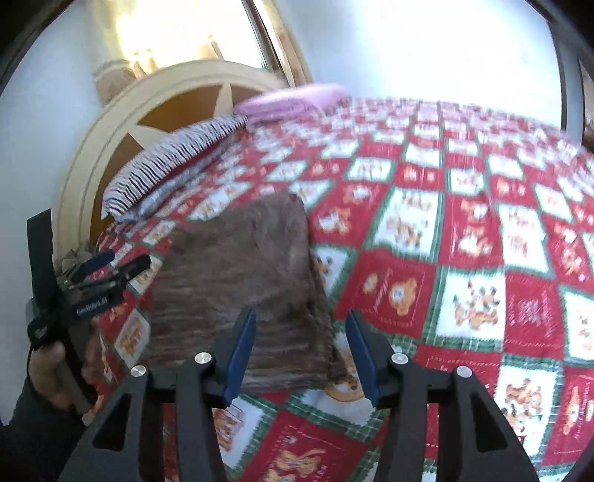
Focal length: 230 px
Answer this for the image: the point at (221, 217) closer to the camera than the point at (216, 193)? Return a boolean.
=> True
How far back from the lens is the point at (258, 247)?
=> Approx. 267 millimetres
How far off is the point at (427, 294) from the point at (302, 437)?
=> Approx. 173 millimetres
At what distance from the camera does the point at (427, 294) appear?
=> Approx. 198 millimetres
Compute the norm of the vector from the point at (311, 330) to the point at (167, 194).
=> Approx. 661 millimetres
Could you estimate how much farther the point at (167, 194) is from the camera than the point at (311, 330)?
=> Approx. 441 millimetres
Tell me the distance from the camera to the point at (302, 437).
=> Approx. 139 millimetres
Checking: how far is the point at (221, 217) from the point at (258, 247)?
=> Approx. 103 millimetres
